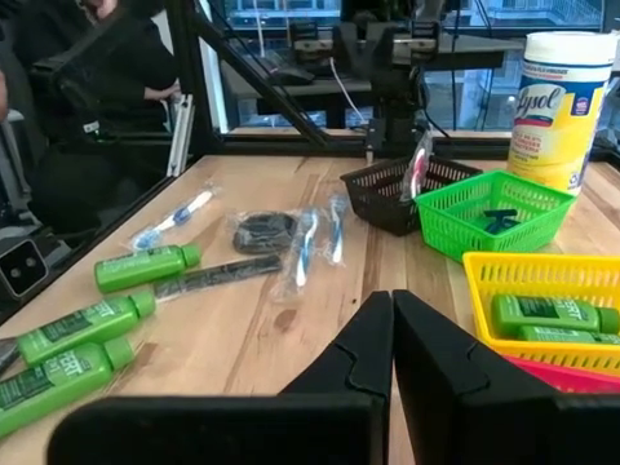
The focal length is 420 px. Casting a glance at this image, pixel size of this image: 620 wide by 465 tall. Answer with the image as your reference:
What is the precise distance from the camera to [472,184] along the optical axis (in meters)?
0.49

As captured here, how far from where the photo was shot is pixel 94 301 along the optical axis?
1.397 feet

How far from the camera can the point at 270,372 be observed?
0.33 m

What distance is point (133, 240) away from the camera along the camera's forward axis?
53.1 centimetres

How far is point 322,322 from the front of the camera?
0.38m

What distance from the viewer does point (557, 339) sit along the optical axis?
11.62 inches

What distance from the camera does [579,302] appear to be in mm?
321

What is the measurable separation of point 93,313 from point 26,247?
119 millimetres

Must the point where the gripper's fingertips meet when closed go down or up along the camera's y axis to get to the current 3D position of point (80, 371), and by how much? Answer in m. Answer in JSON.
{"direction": "down", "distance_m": 0.080}

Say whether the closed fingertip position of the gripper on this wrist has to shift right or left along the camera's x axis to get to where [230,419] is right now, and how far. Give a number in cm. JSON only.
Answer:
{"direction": "left", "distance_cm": 2.9}

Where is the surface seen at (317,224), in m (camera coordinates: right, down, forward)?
(0.010, -0.010, 0.522)

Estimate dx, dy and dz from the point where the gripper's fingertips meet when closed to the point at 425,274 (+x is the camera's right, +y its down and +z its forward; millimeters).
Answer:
(98, 25, 318)

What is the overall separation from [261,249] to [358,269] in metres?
0.12

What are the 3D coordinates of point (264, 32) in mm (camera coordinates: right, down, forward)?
(-344, -1539, 3269)

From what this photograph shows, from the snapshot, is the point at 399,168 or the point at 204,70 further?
the point at 204,70

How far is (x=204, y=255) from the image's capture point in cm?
48.9

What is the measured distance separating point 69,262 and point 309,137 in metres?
0.45

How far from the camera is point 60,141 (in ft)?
2.84

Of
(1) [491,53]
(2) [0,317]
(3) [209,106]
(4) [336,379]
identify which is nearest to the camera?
(4) [336,379]

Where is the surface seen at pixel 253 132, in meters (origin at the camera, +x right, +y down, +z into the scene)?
(-0.110, -0.201, 0.855)

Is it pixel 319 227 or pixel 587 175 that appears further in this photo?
pixel 587 175

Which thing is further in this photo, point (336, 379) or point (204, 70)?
point (204, 70)

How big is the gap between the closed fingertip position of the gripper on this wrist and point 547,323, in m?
0.26

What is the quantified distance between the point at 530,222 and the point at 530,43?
282 millimetres

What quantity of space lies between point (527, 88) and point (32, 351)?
1.969 feet

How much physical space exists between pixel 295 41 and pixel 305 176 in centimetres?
22.1

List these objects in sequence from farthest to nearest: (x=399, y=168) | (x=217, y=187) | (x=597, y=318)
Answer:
(x=217, y=187) > (x=399, y=168) > (x=597, y=318)
